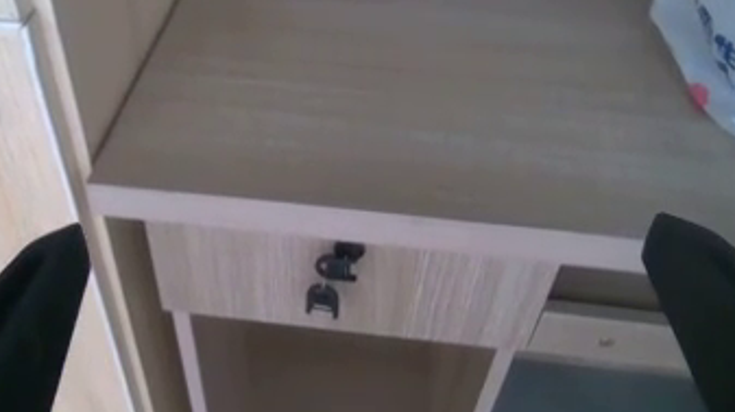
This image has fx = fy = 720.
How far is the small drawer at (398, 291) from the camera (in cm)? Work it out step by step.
Physical span ≈ 26.4 cm
Edge pixels: (155, 264), (539, 307)
Span in the image = √((539 - 155)² + (307 - 264)²) = 386 px
Distance from the camera = focal length · physical span / span in the image = 720 · 26.4 / 386 = 49.2 cm
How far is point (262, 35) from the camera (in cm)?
54.5
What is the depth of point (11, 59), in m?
0.378
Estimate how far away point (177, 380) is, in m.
0.702
